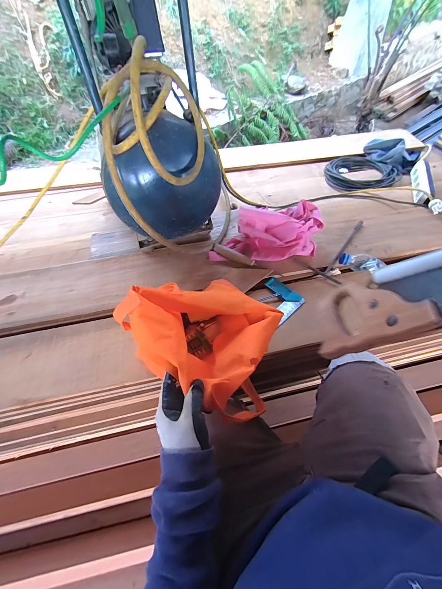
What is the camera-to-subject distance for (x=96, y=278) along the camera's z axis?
0.75m

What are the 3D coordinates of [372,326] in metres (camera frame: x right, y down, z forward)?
(0.178, 0.038, 0.305)

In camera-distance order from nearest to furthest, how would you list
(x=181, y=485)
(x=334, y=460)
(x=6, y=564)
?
1. (x=181, y=485)
2. (x=334, y=460)
3. (x=6, y=564)

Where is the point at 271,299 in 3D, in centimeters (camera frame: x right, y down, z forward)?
(13.8, 1.4, 71.8)

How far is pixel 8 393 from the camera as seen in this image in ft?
1.83

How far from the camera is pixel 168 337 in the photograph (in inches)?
15.94

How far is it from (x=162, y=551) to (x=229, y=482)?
5.53 inches

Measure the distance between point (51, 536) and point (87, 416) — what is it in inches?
13.40

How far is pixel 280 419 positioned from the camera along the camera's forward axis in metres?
0.72

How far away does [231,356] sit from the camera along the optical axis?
0.44 metres

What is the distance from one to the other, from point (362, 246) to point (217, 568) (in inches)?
31.93

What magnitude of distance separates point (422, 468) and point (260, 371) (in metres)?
0.36

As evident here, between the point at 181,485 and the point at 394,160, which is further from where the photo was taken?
the point at 394,160

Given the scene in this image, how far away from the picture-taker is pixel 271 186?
1.11 metres

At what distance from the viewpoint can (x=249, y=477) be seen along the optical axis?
17.22 inches

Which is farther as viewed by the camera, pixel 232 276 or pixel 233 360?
pixel 232 276

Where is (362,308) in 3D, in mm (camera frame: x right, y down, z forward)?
(178, 17, 327)

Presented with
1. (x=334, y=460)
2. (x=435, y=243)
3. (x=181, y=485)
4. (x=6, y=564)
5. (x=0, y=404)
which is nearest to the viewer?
(x=181, y=485)

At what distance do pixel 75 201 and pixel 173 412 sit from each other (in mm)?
1140

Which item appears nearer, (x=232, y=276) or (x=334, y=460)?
(x=334, y=460)

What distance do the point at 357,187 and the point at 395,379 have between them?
0.88 m

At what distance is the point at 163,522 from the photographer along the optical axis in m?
0.30

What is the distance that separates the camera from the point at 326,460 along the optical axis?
0.43 meters
